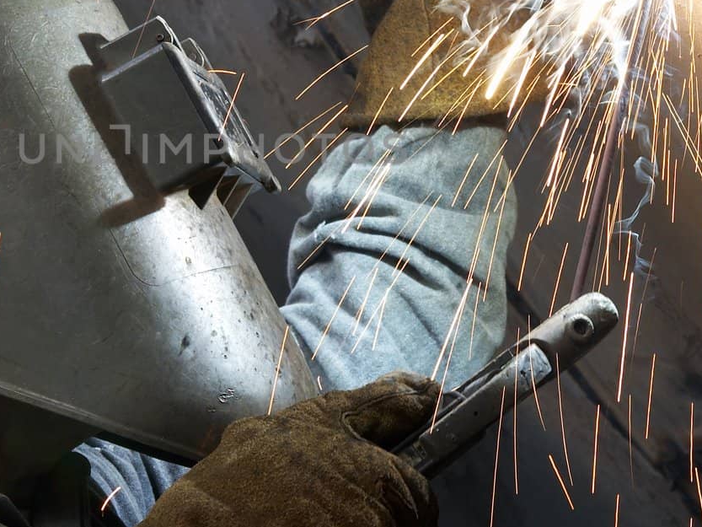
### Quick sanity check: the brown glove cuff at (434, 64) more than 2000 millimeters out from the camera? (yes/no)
No.

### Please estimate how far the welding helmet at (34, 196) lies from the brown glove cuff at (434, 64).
255 millimeters.

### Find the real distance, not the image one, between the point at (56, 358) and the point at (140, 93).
148 millimeters.

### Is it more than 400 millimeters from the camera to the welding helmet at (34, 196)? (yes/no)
Yes.

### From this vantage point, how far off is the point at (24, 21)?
960 millimeters.

